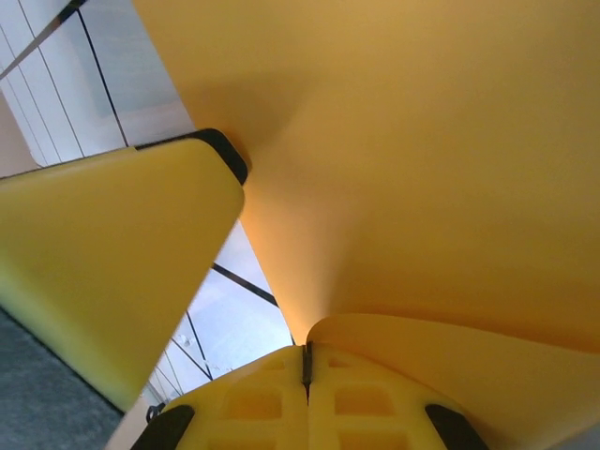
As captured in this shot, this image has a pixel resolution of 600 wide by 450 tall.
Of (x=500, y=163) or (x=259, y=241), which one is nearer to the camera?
(x=500, y=163)

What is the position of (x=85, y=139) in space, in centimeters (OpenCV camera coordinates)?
(-12.7, -5.3, 21.9)

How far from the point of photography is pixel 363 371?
74mm

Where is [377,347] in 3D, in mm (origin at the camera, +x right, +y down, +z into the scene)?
(16, 25, 78)

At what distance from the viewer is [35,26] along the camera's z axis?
200 mm

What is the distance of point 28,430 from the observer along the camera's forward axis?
51 mm

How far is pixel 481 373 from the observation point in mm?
61

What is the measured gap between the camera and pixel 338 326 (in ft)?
0.286

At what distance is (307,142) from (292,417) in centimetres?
5.1

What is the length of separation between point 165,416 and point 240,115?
0.064m

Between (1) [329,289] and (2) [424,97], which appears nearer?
(2) [424,97]

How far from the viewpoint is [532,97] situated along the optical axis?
43mm

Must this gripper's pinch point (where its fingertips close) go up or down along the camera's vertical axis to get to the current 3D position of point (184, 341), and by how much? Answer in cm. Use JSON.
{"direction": "down", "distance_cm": 4.0}

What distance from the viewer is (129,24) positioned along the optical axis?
0.114 meters

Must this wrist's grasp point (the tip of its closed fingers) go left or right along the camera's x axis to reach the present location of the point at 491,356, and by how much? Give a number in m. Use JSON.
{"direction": "right", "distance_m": 0.029}

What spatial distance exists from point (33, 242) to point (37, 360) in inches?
0.65

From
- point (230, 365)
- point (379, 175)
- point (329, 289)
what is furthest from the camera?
point (230, 365)

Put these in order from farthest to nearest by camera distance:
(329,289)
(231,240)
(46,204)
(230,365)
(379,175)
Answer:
(230,365) > (231,240) > (329,289) > (379,175) > (46,204)

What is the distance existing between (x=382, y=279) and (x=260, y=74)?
0.163 feet

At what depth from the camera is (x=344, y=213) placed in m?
0.076

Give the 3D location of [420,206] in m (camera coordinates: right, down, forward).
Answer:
(0.020, -0.004, 0.062)

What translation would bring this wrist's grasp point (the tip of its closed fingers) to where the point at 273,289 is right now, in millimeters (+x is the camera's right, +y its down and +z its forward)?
(-10, -16, 20)

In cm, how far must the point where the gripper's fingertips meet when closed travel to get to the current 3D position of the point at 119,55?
12.2

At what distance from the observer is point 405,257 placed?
0.228 feet

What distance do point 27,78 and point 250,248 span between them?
0.279 meters

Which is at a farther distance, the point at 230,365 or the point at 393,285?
the point at 230,365

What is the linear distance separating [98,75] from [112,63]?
2.2cm
